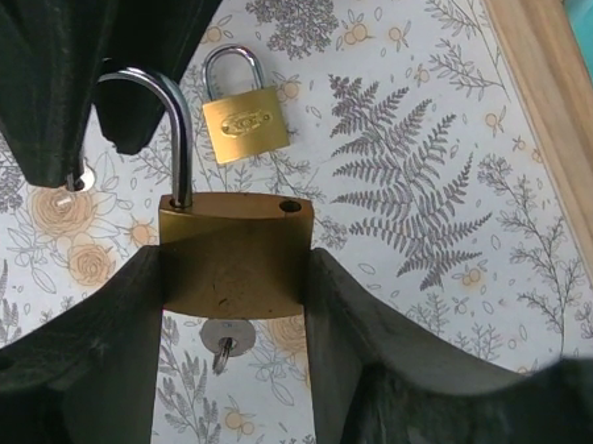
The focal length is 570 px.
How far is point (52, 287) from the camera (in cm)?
36.3
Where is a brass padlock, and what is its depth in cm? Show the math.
Position in the image: (247, 127)
Endpoints: (224, 46), (254, 154)
Apparent size = √((254 - 224)² + (154 - 46)²) = 112 px
True size ≈ 7.4 cm
Distance = focal length · true size / apparent size = 570 · 7.4 / 112 = 37.7 cm
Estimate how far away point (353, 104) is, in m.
0.38
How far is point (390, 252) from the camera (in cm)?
38.2
